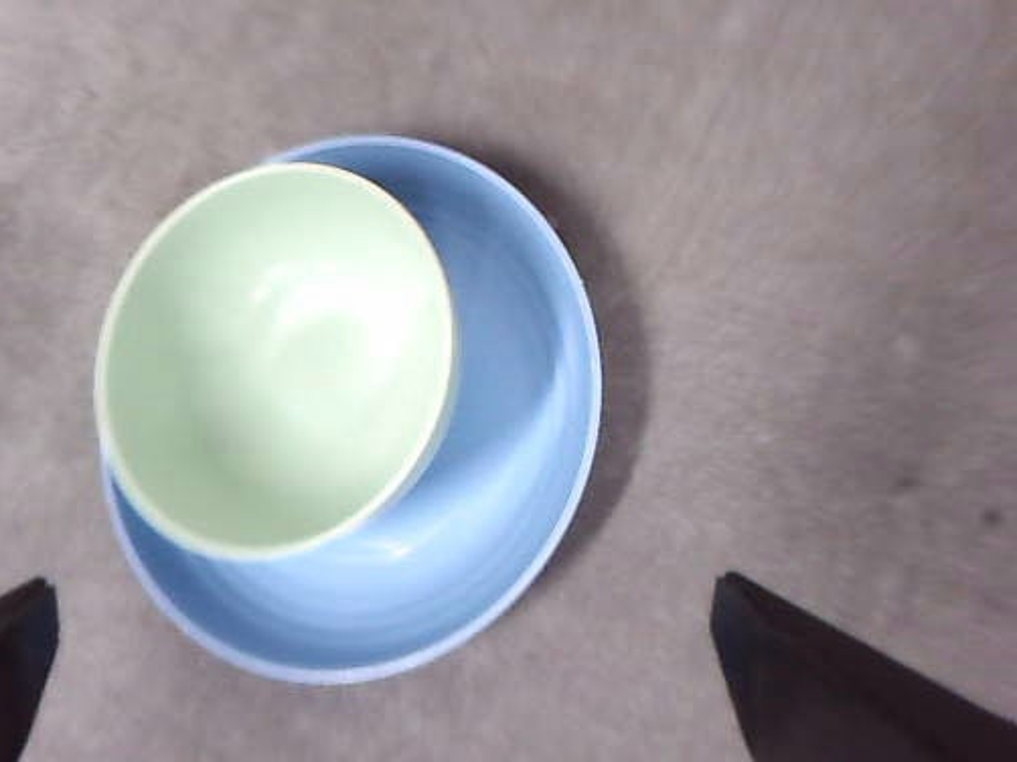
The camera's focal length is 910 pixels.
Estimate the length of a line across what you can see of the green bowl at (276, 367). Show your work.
Physical span ≈ 13.3 cm
Edges: (276, 165), (276, 556)
Span in pixels = 556 - 165 = 391 px
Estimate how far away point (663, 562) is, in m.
0.299
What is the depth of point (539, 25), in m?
0.354
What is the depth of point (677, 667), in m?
0.291
